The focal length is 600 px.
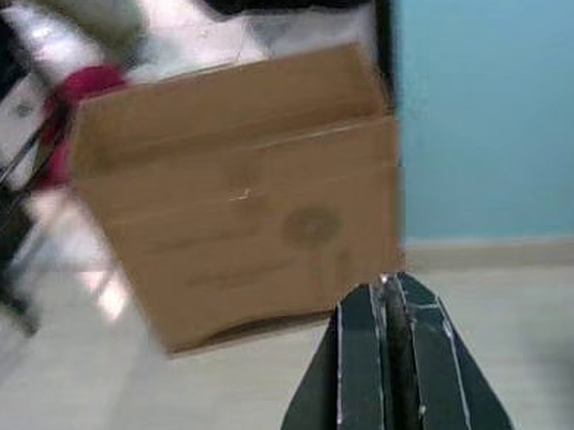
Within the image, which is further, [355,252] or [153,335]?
[153,335]

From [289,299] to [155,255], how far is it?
22.9cm

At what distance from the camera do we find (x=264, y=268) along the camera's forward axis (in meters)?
0.902

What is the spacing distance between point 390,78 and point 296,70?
0.142 m

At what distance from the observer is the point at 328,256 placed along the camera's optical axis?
0.906 m

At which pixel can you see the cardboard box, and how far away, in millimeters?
(235, 199), 812 millimeters

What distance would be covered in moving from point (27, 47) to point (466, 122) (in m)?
0.818

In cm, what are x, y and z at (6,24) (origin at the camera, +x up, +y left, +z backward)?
(33.9, 49.4, -111.8)

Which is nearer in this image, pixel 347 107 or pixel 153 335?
pixel 347 107

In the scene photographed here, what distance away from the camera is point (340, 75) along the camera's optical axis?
0.897 meters

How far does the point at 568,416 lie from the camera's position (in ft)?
2.751

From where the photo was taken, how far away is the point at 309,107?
92.0cm

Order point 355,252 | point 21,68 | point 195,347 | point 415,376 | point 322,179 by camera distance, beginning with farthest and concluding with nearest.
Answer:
point 21,68, point 195,347, point 355,252, point 322,179, point 415,376

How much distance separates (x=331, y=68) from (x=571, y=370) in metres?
0.596

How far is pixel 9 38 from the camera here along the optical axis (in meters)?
1.136

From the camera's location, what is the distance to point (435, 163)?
915 millimetres

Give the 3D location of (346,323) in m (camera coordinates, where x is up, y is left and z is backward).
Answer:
(-0.016, -0.009, -0.086)

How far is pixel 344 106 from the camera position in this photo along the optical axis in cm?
92.5
